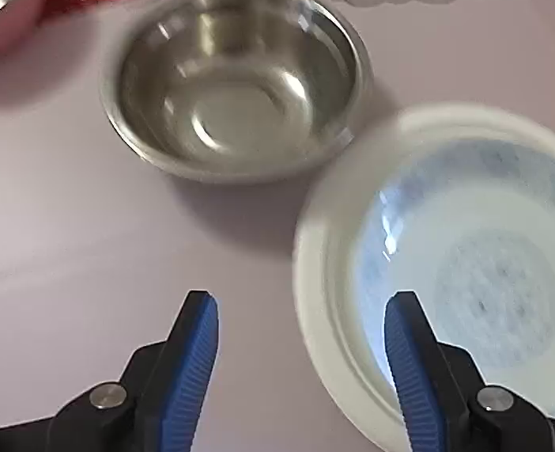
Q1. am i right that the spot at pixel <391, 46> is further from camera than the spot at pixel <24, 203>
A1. Yes.

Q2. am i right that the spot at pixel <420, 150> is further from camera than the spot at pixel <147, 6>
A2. No.

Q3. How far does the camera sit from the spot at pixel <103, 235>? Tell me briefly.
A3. Maybe 0.272 meters.

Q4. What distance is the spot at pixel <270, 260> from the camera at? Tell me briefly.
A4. 0.270 meters.

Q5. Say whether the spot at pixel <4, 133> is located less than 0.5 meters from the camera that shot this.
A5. Yes.

